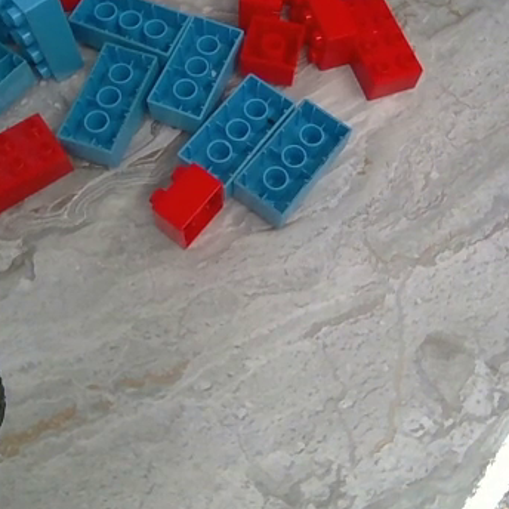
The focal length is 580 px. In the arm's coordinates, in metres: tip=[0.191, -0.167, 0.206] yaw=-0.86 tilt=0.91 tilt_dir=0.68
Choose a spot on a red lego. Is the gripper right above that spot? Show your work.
Red lego: at (14, 163)
Spot straight below the gripper: (260, 435)
Error right in the image ≈ -0.128 m
Error up in the image ≈ 0.125 m
Image right, in the arm's axes = (cos(yaw), sin(yaw)) = (cos(-0.86), sin(-0.86)) = (0.652, -0.758)
Image up, in the arm's axes = (-sin(yaw), cos(yaw)) = (0.758, 0.652)
Move = error right × image right + error up × image up = -0.128 × (0.652, -0.758) + 0.125 × (0.758, 0.652) = (0.011, 0.179) m
Goal = tip + move = (0.191, -0.167) + (0.011, 0.179) = (0.202, 0.012) m
Length of the move = √(0.011² + 0.179²) = 0.179 m
Lined up (within 0.02 m)? 0.179 ≥ 0.02, so no
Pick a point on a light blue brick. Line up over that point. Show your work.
Light blue brick: at (299, 151)
Spot straight below the gripper: (260, 435)
Error right in the image ≈ 0.018 m
Error up in the image ≈ 0.136 m
Image right, in the arm's axes = (cos(yaw), sin(yaw)) = (cos(-0.86), sin(-0.86)) = (0.652, -0.758)
Image up, in the arm's axes = (-sin(yaw), cos(yaw)) = (0.758, 0.652)
Move = error right × image right + error up × image up = 0.018 × (0.652, -0.758) + 0.136 × (0.758, 0.652) = (0.115, 0.075) m
Goal = tip + move = (0.191, -0.167) + (0.115, 0.075) = (0.306, -0.092) m
Length of the move = √(0.115² + 0.075²) = 0.137 m
Already lined up (within 0.02 m)? 0.137 ≥ 0.02, so no
